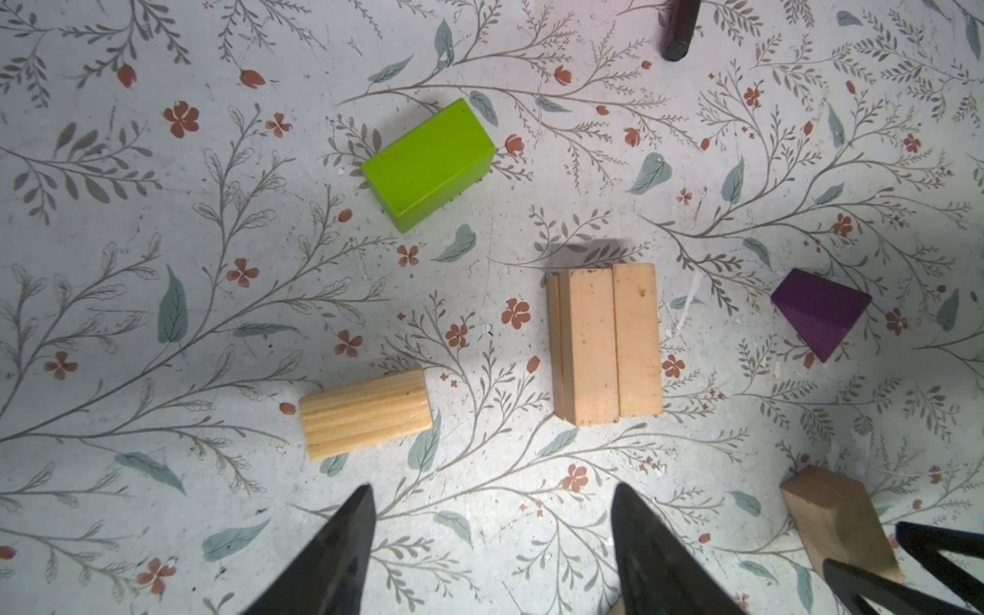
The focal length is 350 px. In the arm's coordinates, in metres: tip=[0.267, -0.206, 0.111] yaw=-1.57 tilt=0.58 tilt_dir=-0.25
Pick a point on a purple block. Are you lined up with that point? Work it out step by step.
Purple block: at (820, 310)
Going straight down, the gripper lands at: (460, 422)
Error right in the picture ≈ 0.221 m
Error up in the picture ≈ 0.060 m
Picture right, in the arm's axes = (cos(yaw), sin(yaw)) = (cos(-1.57), sin(-1.57)) = (0.001, -1.000)
Picture up, in the arm's axes = (-sin(yaw), cos(yaw)) = (1.000, 0.001)
Move = error right × picture right + error up × picture up = 0.221 × (0.001, -1.000) + 0.060 × (1.000, 0.001) = (0.060, -0.221) m
Target = tip + move = (0.267, -0.206) + (0.060, -0.221) = (0.327, -0.427) m
Length of the move = √(0.060² + (-0.221)²) = 0.229 m
Lined up (within 0.02 m)? 0.229 ≥ 0.02, so no
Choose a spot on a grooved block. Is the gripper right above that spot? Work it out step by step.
Grooved block: at (365, 412)
Going straight down, the gripper lands at: (460, 422)
Error right in the picture ≈ -0.048 m
Error up in the picture ≈ 0.010 m
Picture right, in the arm's axes = (cos(yaw), sin(yaw)) = (cos(-1.57), sin(-1.57)) = (0.001, -1.000)
Picture up, in the arm's axes = (-sin(yaw), cos(yaw)) = (1.000, 0.001)
Move = error right × picture right + error up × picture up = -0.048 × (0.001, -1.000) + 0.010 × (1.000, 0.001) = (0.010, 0.048) m
Target = tip + move = (0.267, -0.206) + (0.010, 0.048) = (0.277, -0.158) m
Length of the move = √(0.010² + 0.048²) = 0.049 m
Lined up (within 0.02 m)? 0.049 ≥ 0.02, so no
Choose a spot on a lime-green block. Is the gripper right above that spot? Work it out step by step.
Lime-green block: at (428, 163)
Going straight down, the gripper lands at: (460, 422)
Error right in the picture ≈ -0.019 m
Error up in the picture ≈ 0.123 m
Picture right, in the arm's axes = (cos(yaw), sin(yaw)) = (cos(-1.57), sin(-1.57)) = (0.001, -1.000)
Picture up, in the arm's axes = (-sin(yaw), cos(yaw)) = (1.000, 0.001)
Move = error right × picture right + error up × picture up = -0.019 × (0.001, -1.000) + 0.123 × (1.000, 0.001) = (0.123, 0.019) m
Target = tip + move = (0.267, -0.206) + (0.123, 0.019) = (0.390, -0.187) m
Length of the move = √(0.123² + 0.019²) = 0.124 m
Lined up (within 0.02 m)? 0.124 ≥ 0.02, so no
